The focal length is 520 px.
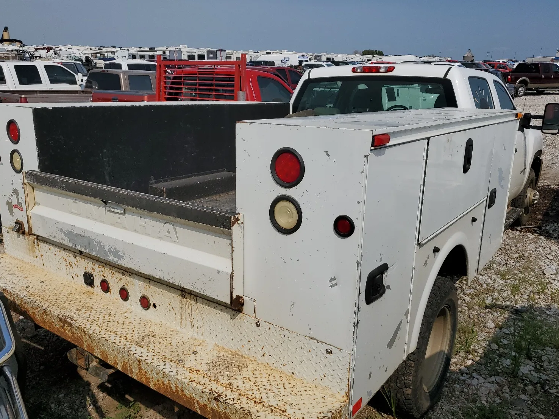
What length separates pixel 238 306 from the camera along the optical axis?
7.38ft

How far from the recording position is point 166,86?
7.41m

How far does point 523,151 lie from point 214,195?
374 cm

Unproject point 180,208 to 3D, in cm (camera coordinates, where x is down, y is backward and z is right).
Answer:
(-1, -230, -44)

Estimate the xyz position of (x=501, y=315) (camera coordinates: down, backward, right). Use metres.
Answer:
(0.93, -4.51, 1.94)

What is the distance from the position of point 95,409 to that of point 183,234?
148 cm

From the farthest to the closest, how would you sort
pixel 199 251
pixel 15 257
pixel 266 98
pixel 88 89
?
pixel 88 89
pixel 266 98
pixel 15 257
pixel 199 251

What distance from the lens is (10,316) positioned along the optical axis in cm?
280

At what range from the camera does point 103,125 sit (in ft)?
11.2

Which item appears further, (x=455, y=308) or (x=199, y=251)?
(x=455, y=308)

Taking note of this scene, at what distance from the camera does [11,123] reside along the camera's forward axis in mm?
3083

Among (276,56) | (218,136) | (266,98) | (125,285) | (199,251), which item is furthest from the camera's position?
(276,56)

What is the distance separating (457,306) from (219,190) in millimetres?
2003

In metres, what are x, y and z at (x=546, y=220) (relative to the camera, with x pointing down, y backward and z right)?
(0.15, -7.19, 3.71)

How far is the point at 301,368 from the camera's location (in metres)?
2.12

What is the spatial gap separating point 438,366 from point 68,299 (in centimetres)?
224

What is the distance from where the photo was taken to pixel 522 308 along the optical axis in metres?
4.67

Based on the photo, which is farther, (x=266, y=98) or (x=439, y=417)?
(x=266, y=98)

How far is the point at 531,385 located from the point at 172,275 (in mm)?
2615

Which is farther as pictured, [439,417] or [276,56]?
[276,56]

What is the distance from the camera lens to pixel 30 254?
320 centimetres

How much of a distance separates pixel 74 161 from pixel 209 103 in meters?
1.35

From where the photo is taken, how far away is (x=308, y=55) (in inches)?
1984
